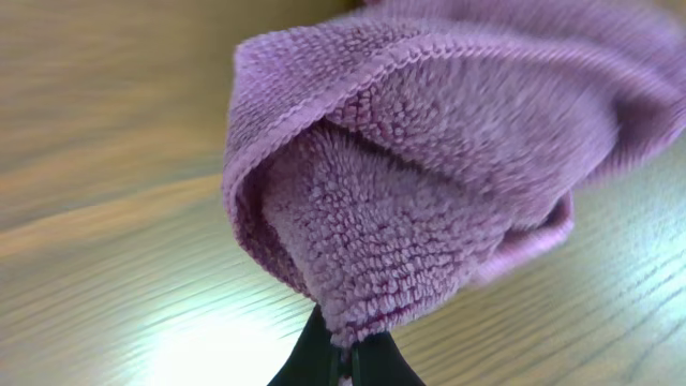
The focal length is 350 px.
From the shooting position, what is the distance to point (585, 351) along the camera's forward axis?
0.194m

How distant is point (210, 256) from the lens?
6.61 inches

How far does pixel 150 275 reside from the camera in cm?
16.5

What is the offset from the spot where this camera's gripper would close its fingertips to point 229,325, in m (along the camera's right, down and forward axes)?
(-0.054, 0.031, 0.076)

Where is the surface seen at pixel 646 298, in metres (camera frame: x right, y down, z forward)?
(0.175, 0.061, 0.196)

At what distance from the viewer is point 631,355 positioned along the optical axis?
19.7 centimetres

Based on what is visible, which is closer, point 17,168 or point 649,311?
point 17,168

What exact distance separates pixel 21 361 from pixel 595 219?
0.975 ft

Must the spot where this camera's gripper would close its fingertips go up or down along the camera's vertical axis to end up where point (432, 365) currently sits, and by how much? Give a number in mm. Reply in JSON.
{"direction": "down", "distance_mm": 58}

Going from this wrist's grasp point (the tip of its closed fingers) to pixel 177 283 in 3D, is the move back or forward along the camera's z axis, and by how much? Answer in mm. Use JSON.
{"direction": "forward", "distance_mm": 72}

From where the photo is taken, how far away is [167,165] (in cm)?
16.3

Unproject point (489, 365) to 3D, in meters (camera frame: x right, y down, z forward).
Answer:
(0.081, 0.094, 0.188)

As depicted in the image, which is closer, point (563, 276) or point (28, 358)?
point (28, 358)

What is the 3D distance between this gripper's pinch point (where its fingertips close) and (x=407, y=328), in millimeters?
101

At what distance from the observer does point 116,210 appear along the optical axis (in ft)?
0.530

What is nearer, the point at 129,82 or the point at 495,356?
the point at 129,82

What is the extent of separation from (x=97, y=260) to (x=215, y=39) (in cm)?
11.8

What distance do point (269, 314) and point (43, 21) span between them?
16.9cm

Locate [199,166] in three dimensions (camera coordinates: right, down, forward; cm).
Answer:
(-6.6, -1.2, 16.5)

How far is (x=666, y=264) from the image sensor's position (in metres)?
0.197

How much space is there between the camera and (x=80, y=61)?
0.512ft

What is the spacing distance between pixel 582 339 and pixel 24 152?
0.980 feet

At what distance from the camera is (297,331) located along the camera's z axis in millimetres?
175

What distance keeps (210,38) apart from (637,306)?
269 millimetres

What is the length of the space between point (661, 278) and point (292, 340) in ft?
0.691
